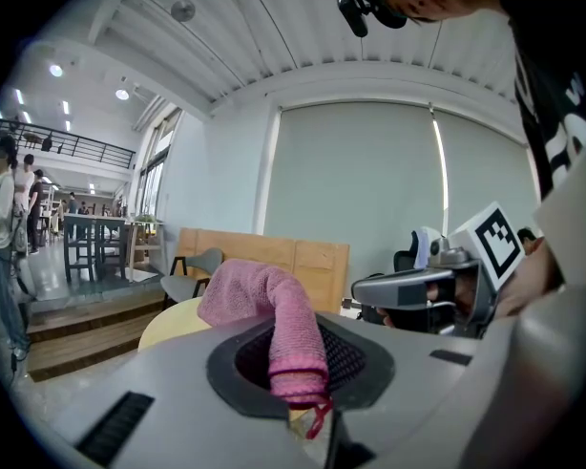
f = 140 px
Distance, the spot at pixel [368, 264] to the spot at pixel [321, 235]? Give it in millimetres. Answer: 498 millimetres.
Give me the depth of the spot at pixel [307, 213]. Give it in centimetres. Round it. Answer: 134 centimetres.
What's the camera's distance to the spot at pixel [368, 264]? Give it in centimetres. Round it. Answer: 115 centimetres.
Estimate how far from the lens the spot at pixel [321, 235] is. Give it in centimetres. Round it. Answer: 130 centimetres.
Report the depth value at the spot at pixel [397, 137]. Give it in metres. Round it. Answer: 1.05 metres.
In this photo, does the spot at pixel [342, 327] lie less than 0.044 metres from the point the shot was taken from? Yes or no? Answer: No.
